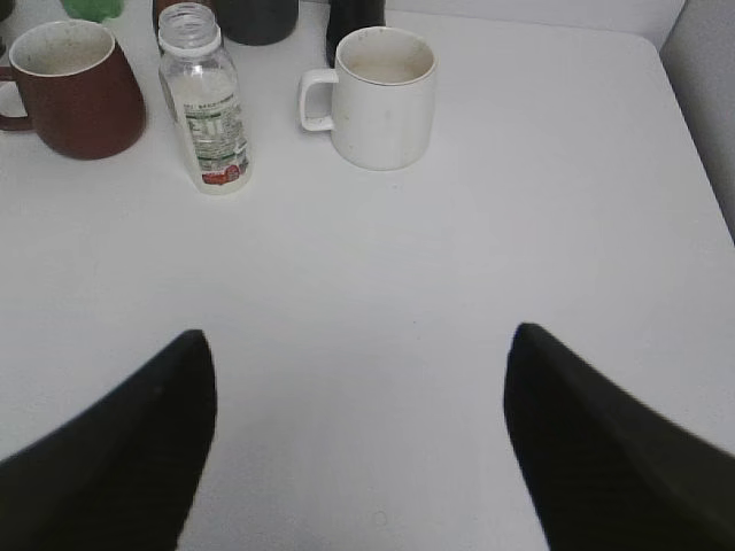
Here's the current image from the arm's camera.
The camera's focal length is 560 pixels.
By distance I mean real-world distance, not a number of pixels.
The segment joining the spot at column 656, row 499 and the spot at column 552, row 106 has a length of 535 mm.
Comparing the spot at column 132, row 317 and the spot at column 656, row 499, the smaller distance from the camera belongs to the spot at column 656, row 499.
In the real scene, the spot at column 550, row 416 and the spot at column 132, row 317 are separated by 349 mm, point to point.
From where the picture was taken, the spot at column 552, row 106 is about 550 mm away.
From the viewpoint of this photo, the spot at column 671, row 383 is 379 mm away.
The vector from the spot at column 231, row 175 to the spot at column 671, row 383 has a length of 350 mm.
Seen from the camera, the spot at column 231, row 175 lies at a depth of 444 mm.
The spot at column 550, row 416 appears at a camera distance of 97 mm.
